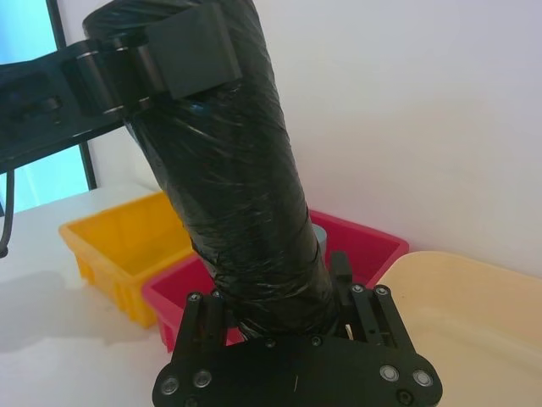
What's the depth of the spot at (476,326) in this frame? Roughly 0.340 m.
What's the depth of the bag @ (238,187) in this frame? Roughly 0.106 m.
What's the depth of the spot at (49,320) in this frame? Roughly 0.365 m.
What's the depth of the spot at (70,88) in this frame? Roughly 0.079 m.
What's the depth of the spot at (91,383) in this frame? Roughly 0.299 m.
What's the depth of the spot at (8,270) in this frame? Roughly 0.444 m.
Is the spot at (481,67) less than 0.2 m from the camera? Reply YES or NO. NO.
